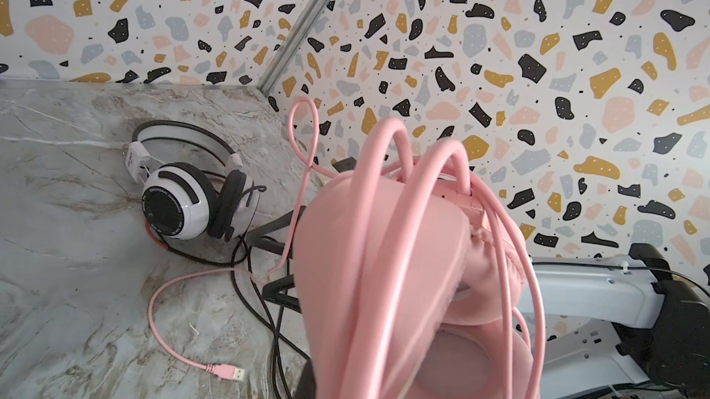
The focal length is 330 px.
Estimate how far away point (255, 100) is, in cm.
83.0
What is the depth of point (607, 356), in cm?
38.5
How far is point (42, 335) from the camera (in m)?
0.325
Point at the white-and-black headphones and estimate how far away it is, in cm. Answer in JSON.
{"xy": [186, 210], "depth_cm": 42.2}
